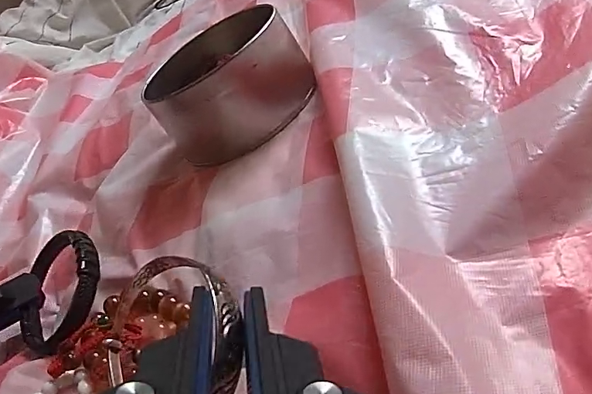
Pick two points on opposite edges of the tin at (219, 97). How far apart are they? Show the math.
Physical size ~ 9.5 cm
Edges: (167, 134), (298, 42)
Size in the image = sqrt((298 - 167)**2 + (134 - 42)**2) = 160 px
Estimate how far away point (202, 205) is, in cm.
25.1
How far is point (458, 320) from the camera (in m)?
0.11
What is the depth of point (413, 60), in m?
0.20
